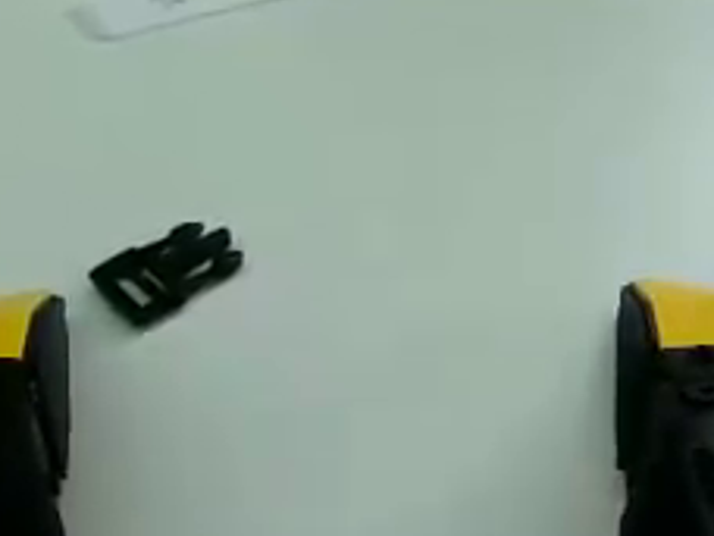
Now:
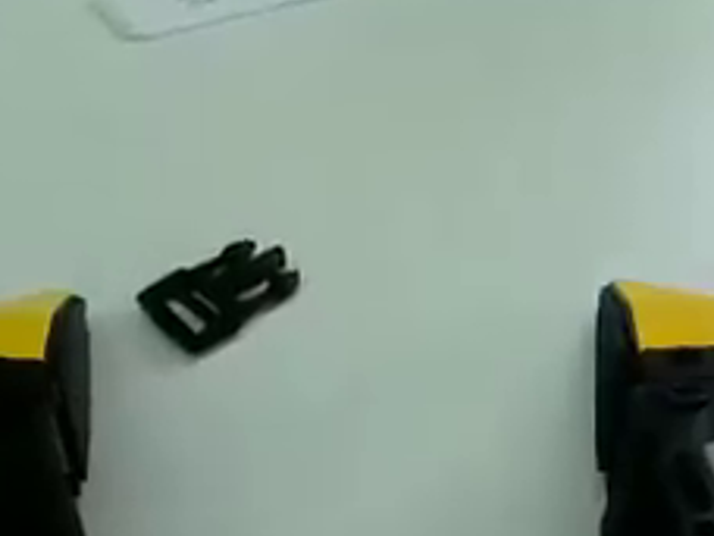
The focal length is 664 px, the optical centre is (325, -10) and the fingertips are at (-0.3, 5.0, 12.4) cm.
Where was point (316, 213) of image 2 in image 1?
[280, 202]
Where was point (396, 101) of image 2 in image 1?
[366, 96]
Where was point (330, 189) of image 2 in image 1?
[303, 185]
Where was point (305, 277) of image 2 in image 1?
[249, 259]
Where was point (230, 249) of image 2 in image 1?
[178, 229]
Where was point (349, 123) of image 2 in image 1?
[317, 117]
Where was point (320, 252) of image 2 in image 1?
[292, 247]
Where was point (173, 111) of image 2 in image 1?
[145, 106]
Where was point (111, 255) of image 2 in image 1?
[78, 244]
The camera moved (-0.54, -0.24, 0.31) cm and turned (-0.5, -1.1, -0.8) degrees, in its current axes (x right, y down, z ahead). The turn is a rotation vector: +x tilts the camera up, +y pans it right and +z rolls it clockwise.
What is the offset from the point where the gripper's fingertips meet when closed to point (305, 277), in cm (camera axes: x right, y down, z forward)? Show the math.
Same point in image 1: (249, 259)
Lens distortion: too large to triangulate
Depth by eye ≈ 13.5 cm
Right of the camera ≈ -0.4 cm
Down from the camera ≈ 6.2 cm
Offset = (right, down, depth) − fingertips = (-0.4, 6.2, 13.5) − (-0.3, 5.0, 12.4) = (-0.1, 1.2, 1.1) cm
Between the fingers? maybe
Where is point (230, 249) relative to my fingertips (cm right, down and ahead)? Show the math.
Same point in image 1: (178, 229)
Lens distortion: too large to triangulate
Depth by eye ≈ 13.7 cm
Right of the camera ≈ -2.1 cm
Down from the camera ≈ 5.7 cm
Offset = (right, down, depth) − fingertips = (-2.1, 5.7, 13.7) − (-0.3, 5.0, 12.4) = (-1.8, 0.7, 1.3) cm
Between the fingers? maybe
